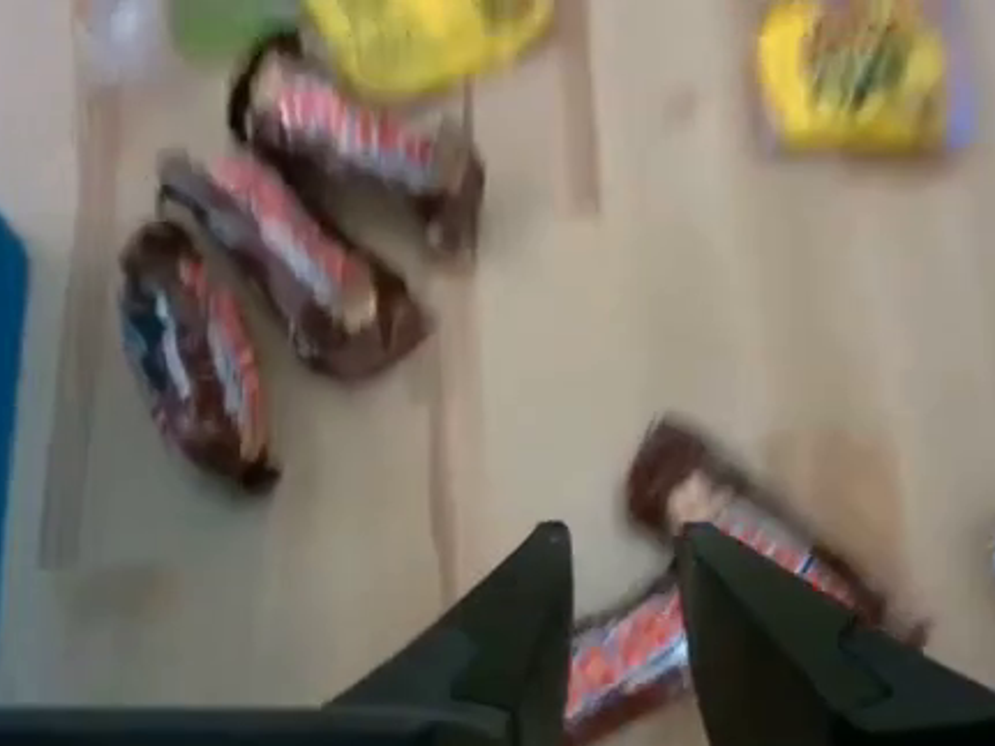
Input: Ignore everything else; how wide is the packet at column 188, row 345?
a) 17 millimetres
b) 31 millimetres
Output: b)
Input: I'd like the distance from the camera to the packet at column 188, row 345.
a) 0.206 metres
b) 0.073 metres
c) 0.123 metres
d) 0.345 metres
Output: a)
